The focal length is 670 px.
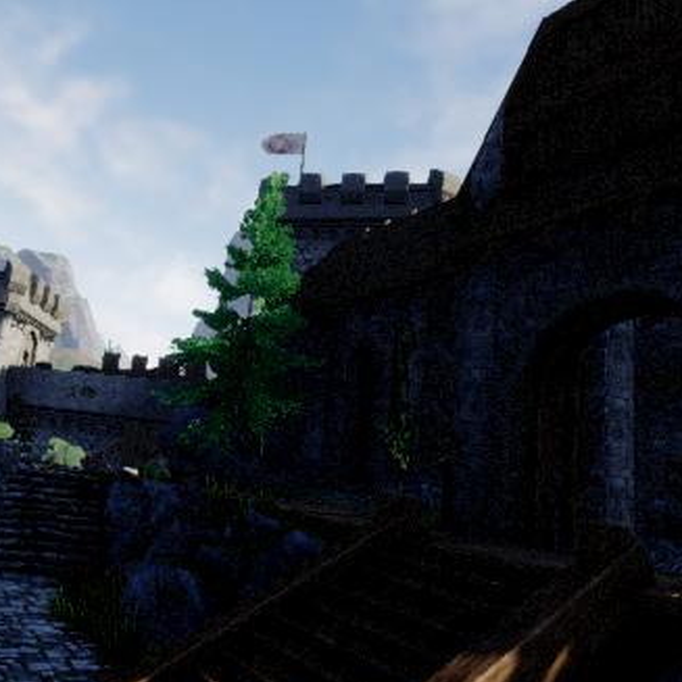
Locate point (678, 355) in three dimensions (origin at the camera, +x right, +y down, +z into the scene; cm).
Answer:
(825, 36, 1873)

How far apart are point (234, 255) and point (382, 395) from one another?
6189mm

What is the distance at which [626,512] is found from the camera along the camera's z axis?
13641mm

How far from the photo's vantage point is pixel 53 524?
14.2m

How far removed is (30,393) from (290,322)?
30127 mm

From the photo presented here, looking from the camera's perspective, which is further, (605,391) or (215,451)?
(215,451)

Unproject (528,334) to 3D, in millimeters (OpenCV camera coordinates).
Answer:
(2898, -104, 11556)

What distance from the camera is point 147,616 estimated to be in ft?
30.2

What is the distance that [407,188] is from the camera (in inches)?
1563

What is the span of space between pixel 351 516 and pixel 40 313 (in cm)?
4128

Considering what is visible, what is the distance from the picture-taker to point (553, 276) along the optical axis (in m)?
11.4

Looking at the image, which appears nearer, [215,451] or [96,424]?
[215,451]

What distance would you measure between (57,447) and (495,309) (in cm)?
2117

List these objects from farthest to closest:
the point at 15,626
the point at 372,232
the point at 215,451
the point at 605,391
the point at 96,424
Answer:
the point at 96,424 → the point at 372,232 → the point at 215,451 → the point at 605,391 → the point at 15,626

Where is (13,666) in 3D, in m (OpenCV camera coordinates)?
(-3.97, 3.95, 7.54)

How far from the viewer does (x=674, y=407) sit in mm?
18558

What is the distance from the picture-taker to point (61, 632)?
30.3ft

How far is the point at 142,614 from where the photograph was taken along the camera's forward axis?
30.4ft

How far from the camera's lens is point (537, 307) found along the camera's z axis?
11534 mm

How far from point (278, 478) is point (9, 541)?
8.39 meters

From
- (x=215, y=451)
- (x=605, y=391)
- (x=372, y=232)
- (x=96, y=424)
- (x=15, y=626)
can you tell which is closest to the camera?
(x=15, y=626)

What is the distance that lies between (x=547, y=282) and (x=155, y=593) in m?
7.75
